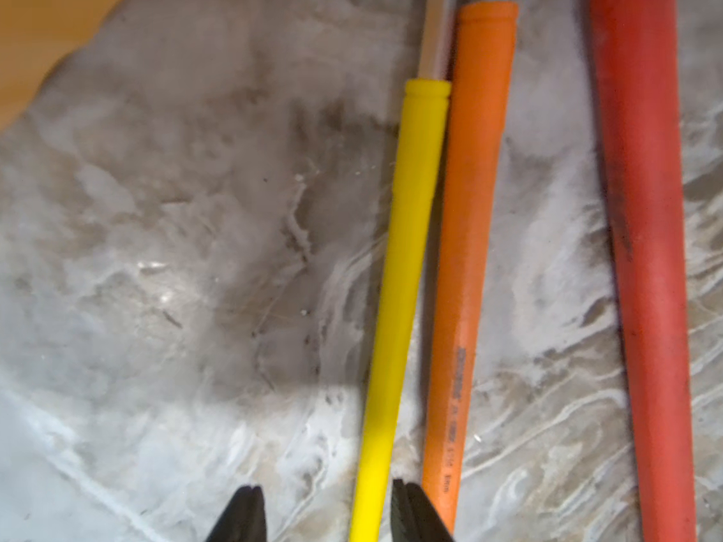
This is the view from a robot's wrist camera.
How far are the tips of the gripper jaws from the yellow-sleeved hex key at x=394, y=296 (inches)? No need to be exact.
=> 2 inches.
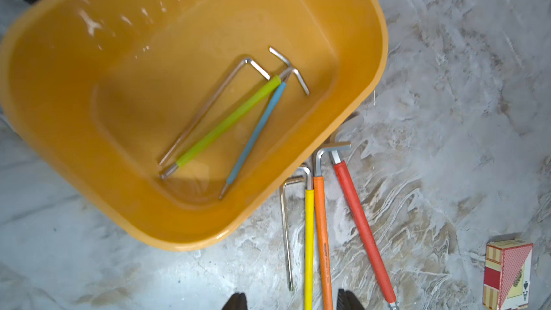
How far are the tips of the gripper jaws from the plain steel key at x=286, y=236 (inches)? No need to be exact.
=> 6 inches.
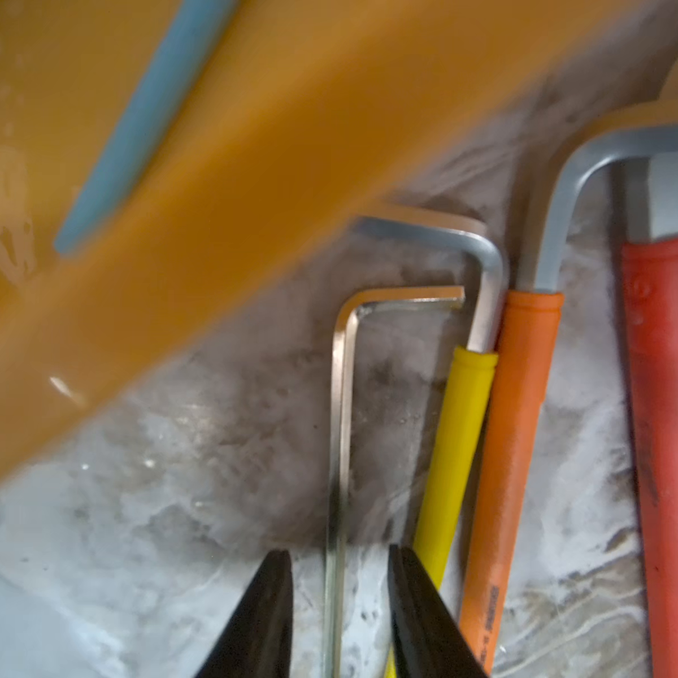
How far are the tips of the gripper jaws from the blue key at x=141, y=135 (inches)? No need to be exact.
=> 4 inches.
